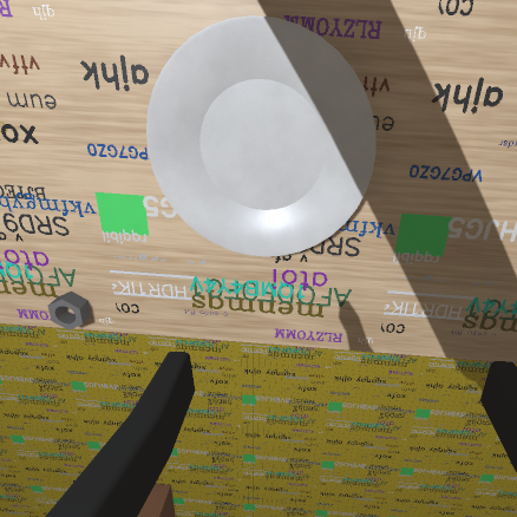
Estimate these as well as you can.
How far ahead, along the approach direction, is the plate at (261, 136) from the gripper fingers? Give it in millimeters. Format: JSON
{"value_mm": 236}

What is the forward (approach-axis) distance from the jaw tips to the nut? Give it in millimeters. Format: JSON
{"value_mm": 237}

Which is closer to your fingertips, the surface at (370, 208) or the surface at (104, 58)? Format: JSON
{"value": "surface at (370, 208)"}

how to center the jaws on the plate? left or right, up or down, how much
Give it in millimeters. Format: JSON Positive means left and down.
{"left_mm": 53, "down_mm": -45}

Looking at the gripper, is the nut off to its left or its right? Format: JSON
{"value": "left"}

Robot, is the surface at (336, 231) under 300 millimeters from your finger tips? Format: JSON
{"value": true}

